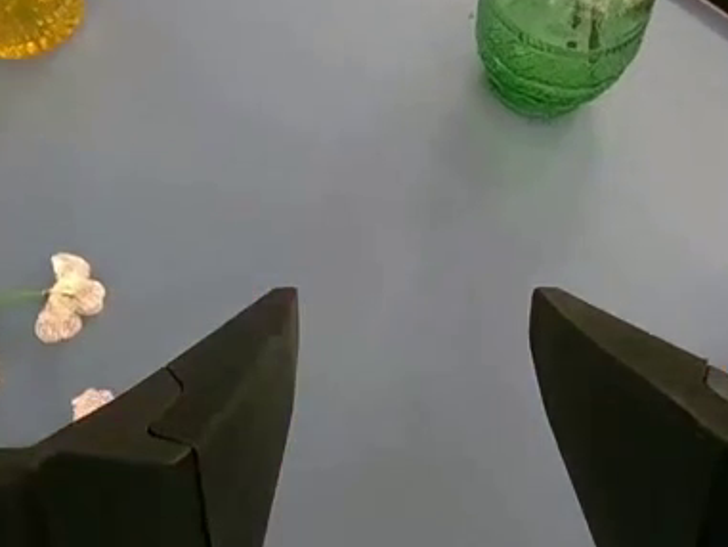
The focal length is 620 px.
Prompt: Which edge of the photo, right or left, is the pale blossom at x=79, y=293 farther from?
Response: Right

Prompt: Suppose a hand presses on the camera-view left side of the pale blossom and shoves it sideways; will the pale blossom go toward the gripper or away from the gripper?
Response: Toward the gripper

